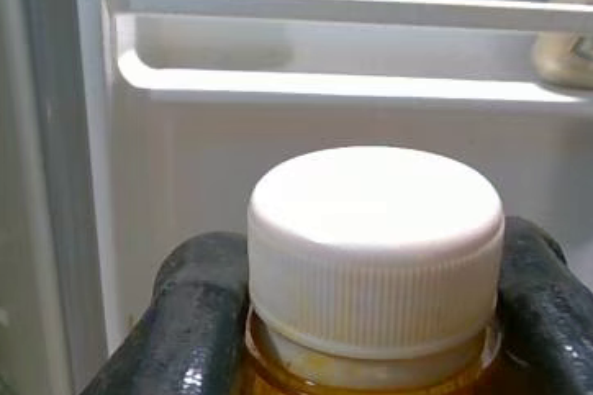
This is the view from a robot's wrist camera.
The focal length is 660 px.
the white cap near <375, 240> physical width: 3 cm
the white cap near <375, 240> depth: 6 cm
